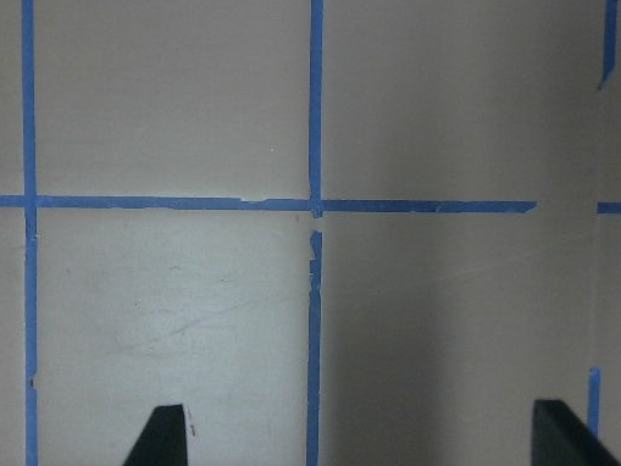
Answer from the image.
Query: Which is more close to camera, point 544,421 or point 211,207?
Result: Point 544,421, by the look of it.
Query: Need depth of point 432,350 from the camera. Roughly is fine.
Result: Approximately 0.49 m.
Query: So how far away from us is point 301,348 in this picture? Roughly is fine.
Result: I'd say 0.49 m.
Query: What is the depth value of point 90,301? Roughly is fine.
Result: I'd estimate 0.49 m.
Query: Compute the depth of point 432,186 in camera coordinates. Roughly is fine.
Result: It's about 0.48 m away.
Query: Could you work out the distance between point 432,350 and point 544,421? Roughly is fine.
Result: Estimated: 0.36 m.
